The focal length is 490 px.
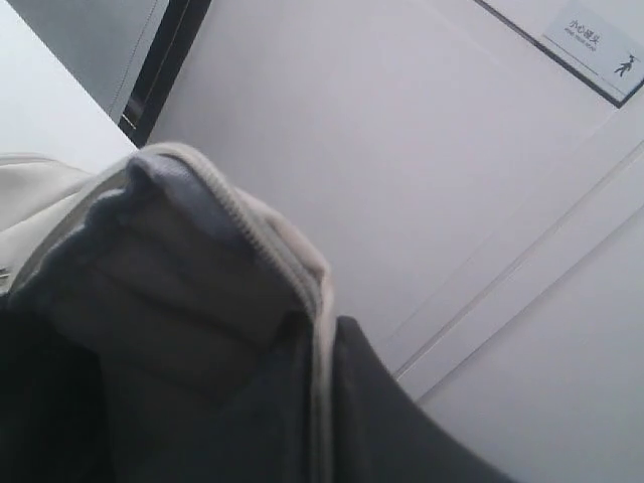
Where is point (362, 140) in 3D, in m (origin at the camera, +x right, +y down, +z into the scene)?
(0.078, -0.151, 0.933)

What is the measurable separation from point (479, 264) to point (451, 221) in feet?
0.285

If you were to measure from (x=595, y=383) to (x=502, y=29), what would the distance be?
0.577 meters

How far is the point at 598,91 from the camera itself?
0.732 m

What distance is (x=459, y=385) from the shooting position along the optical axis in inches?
35.90

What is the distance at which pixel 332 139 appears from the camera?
965mm

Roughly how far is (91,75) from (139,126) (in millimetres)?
152

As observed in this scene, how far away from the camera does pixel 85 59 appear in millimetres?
1167

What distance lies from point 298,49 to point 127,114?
49.7 cm

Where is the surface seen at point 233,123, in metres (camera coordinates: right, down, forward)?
(-0.190, -0.211, 1.081)

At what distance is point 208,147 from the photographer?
1130 millimetres

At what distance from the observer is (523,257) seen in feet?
2.695

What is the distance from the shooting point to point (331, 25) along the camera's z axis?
0.929 metres

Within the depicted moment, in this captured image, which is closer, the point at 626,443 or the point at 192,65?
the point at 626,443

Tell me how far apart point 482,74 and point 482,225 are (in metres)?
0.249

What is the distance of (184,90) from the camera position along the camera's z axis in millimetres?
1141

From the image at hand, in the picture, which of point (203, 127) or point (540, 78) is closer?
point (540, 78)

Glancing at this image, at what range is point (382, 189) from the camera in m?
0.930

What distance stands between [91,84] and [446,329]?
0.970 metres

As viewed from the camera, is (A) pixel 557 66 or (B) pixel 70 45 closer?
(A) pixel 557 66

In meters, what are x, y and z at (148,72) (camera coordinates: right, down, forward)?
(-0.402, -0.342, 1.160)
